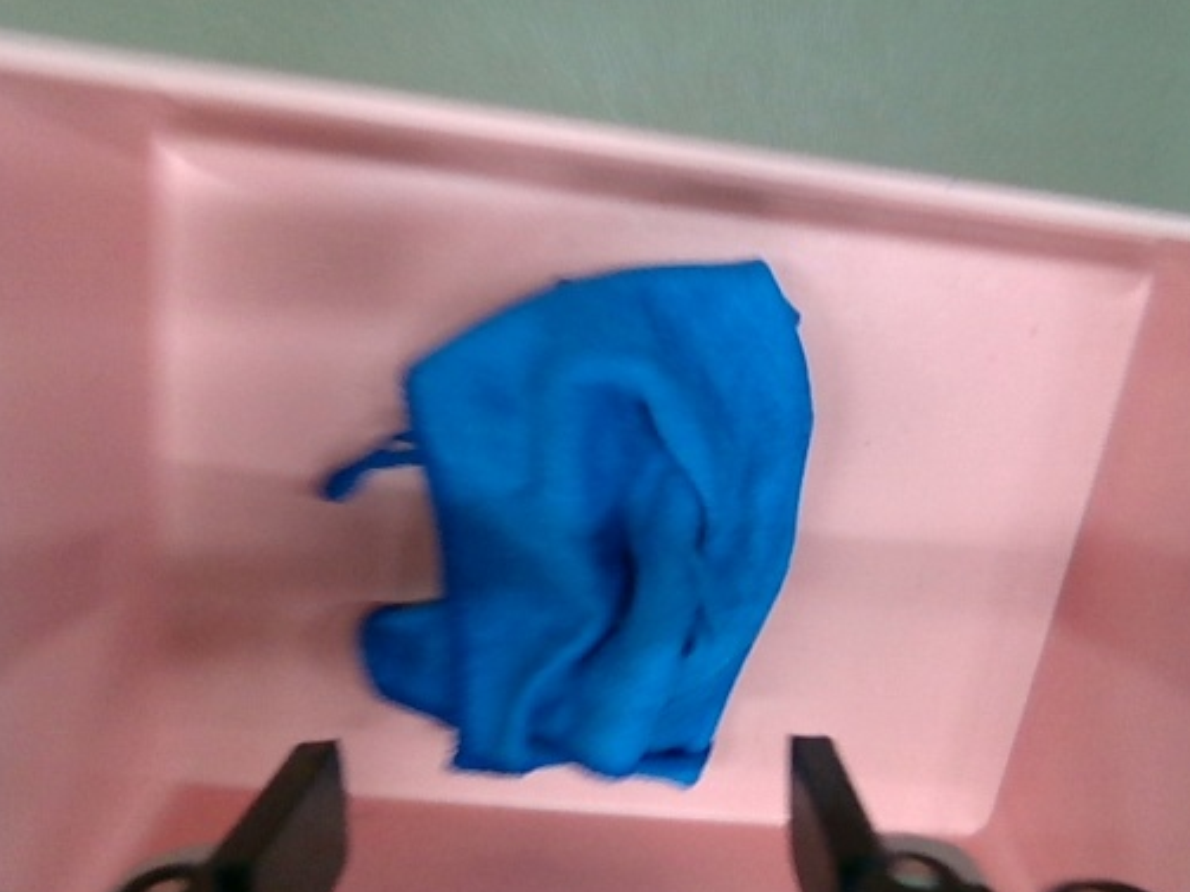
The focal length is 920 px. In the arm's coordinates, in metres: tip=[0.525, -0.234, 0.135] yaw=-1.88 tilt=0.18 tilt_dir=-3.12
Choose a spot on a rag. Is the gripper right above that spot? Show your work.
Rag: pixel (606, 516)
Where the gripper would land: (563, 537)
Error right in the picture ≈ 0.013 m
Error up in the picture ≈ 0.006 m
Picture right, in the arm's axes = (cos(yaw), sin(yaw)) = (cos(-1.88), sin(-1.88)) = (-0.304, -0.953)
Picture up, in the arm's axes = (-sin(yaw), cos(yaw)) = (0.953, -0.304)
Move = error right · picture right + error up · picture up = 0.013 · (-0.304, -0.953) + 0.006 · (0.953, -0.304) = (0.002, -0.014) m
Target = tip + move = (0.525, -0.234) + (0.002, -0.014) = (0.527, -0.248) m
Distance to move = √(0.002² + (-0.014)²) = 0.014 m
Lined up (within 0.02 m)? 0.014 < 0.02, so yes
